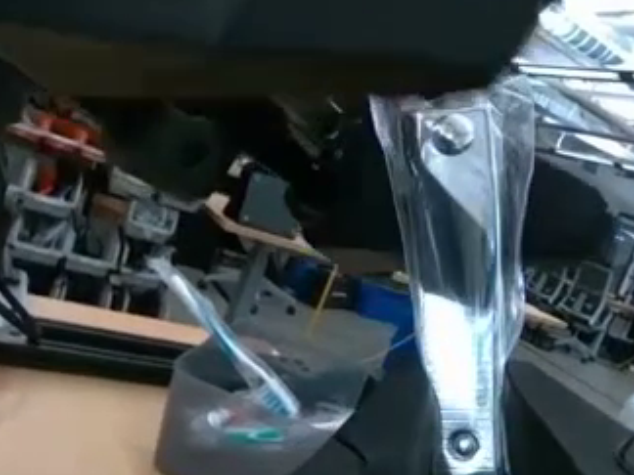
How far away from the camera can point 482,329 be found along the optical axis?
0.096 meters

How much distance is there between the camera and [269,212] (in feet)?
7.442

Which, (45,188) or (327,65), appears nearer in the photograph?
(327,65)

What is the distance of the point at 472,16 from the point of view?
0.242ft

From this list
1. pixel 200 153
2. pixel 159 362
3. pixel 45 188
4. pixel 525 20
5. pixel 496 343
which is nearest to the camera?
pixel 525 20

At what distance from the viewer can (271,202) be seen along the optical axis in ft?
7.430

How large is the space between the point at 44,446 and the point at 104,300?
5.941 ft

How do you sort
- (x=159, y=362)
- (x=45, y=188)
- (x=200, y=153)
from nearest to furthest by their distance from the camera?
(x=200, y=153) → (x=159, y=362) → (x=45, y=188)

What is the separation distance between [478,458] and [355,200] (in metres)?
0.085

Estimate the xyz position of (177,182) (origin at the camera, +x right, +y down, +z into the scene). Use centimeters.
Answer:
(-3.3, -1.3, 16.0)

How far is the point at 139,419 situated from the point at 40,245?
168.1 centimetres

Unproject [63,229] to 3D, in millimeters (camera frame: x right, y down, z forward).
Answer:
(-782, -20, 2093)

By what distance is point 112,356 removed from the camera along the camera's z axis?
23.80 inches

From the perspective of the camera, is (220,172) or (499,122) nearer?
(499,122)

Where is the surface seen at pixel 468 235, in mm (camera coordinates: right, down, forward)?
(24, 0, 97)

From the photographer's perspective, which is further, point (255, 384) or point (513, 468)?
point (255, 384)

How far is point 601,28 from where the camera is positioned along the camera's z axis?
5024 mm

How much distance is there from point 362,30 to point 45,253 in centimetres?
216.1

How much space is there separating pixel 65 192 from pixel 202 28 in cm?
214.4

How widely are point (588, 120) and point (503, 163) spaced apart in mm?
5915

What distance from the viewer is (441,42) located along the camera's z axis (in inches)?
2.94

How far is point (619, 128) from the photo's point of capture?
5295 millimetres

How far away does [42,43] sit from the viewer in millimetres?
94
